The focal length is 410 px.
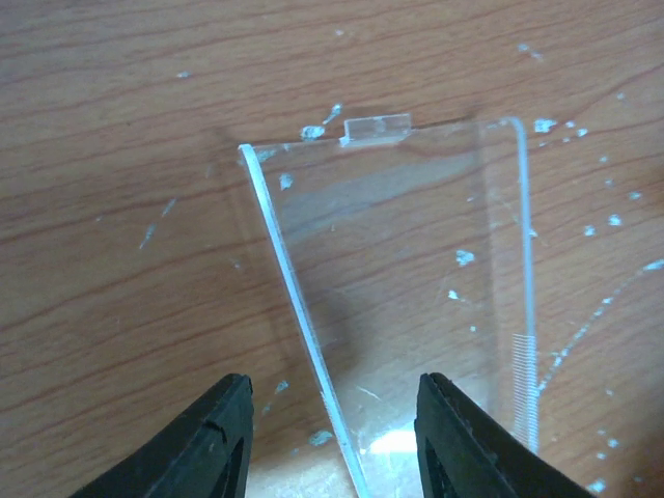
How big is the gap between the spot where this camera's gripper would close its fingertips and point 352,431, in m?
0.025

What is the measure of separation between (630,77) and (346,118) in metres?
0.115

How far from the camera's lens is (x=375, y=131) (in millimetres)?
113

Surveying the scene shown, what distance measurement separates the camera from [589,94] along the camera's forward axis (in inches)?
5.68

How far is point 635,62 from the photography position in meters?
0.151

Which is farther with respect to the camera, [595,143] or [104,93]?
[595,143]

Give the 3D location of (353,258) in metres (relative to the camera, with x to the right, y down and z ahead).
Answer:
(0.007, 0.002, 0.117)

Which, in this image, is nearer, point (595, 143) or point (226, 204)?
point (226, 204)

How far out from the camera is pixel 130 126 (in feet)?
0.337

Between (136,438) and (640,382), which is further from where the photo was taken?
(640,382)

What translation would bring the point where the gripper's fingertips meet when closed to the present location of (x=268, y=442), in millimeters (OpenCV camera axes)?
(-17, 16, 12)

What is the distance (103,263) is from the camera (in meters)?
0.099

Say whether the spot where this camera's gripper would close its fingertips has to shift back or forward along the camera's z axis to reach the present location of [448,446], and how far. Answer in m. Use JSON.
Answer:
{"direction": "back", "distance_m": 0.024}

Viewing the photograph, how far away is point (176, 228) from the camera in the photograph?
104mm

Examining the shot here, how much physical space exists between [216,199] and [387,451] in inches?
3.37

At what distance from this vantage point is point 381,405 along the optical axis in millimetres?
116

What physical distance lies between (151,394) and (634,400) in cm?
15.9

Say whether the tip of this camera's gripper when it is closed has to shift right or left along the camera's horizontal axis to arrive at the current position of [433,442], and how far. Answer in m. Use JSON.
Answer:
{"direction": "right", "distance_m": 0.020}

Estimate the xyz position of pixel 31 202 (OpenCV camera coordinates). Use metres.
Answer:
(-0.071, -0.011, 0.096)

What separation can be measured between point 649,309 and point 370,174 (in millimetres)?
117

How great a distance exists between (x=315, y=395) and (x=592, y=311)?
0.101 m

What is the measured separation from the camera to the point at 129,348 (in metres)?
0.100

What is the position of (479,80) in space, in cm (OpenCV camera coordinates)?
(4.9, -5.6, 13.2)

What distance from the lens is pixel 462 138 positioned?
0.129m

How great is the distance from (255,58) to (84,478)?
115mm
